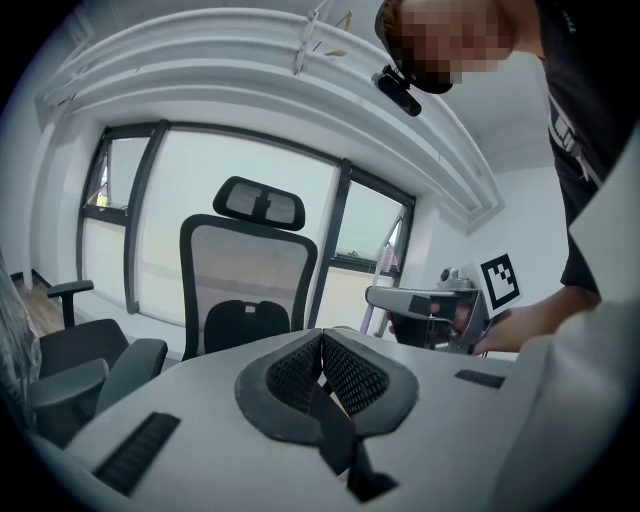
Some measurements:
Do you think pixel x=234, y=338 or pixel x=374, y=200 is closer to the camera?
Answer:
pixel x=234, y=338
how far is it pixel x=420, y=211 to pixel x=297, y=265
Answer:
about 154 centimeters
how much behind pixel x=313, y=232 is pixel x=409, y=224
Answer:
about 27 centimeters
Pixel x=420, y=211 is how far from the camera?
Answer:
about 145 centimeters
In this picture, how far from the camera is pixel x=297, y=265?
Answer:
about 64 centimeters
